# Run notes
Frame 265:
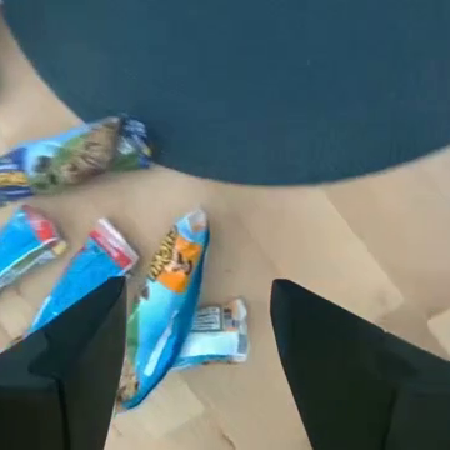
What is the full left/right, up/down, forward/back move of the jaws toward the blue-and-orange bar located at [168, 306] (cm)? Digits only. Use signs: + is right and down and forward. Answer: -1.0, +6.5, +9.6
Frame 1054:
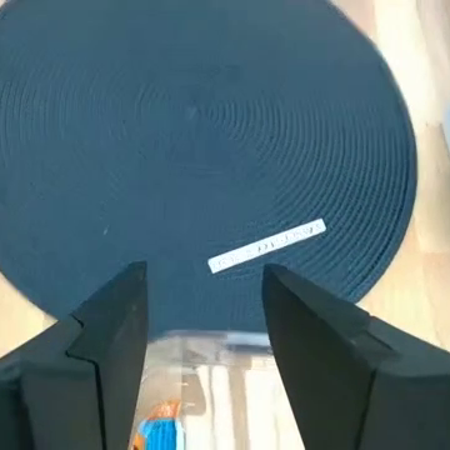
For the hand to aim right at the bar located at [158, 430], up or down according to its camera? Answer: down
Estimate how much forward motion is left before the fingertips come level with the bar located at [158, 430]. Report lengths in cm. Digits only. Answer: 7.8
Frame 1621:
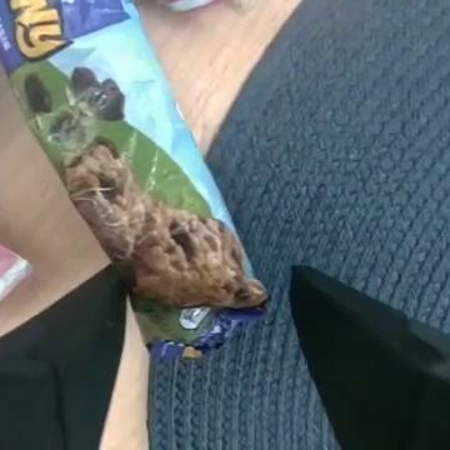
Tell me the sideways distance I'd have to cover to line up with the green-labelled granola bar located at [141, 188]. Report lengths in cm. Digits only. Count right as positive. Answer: -1.6
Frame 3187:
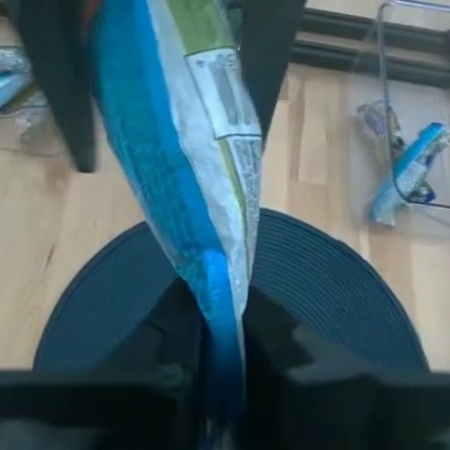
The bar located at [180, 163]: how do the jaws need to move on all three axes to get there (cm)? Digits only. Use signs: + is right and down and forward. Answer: -0.8, -3.7, -0.9
